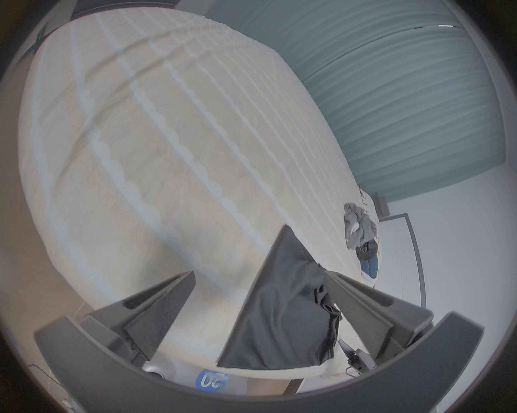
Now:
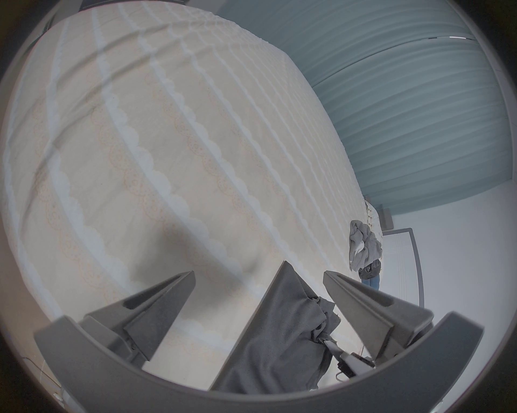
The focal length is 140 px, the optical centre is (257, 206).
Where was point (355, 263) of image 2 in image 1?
[351, 241]
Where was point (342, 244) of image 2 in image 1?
[337, 223]
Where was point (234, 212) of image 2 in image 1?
[241, 179]
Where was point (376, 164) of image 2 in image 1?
[368, 153]
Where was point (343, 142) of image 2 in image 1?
[336, 133]
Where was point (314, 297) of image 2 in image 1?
[314, 261]
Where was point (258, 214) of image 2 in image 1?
[260, 183]
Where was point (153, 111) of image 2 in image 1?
[174, 103]
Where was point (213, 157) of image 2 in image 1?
[222, 138]
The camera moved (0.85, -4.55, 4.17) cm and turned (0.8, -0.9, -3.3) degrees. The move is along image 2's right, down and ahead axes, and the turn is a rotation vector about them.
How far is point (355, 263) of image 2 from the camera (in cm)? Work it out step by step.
In image 1: (351, 241)
Lens distortion: too large to triangulate
Depth ~ 44.0 cm
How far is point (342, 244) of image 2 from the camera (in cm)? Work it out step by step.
In image 1: (337, 223)
Lens distortion: too large to triangulate
Depth ~ 42.0 cm
